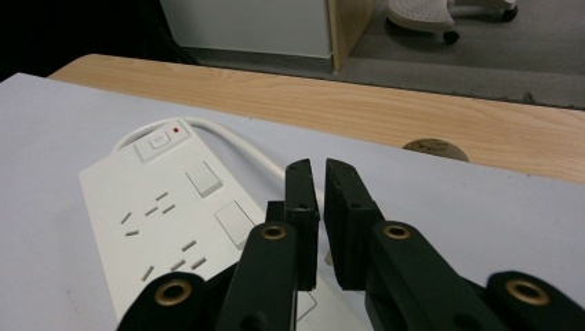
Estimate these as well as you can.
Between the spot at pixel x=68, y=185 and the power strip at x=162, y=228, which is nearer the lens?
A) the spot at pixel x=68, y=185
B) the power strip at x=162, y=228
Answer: B) the power strip at x=162, y=228
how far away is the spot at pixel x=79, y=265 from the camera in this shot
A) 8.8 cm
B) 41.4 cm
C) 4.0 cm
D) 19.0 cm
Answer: D) 19.0 cm
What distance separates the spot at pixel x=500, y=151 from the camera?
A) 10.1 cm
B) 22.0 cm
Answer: B) 22.0 cm
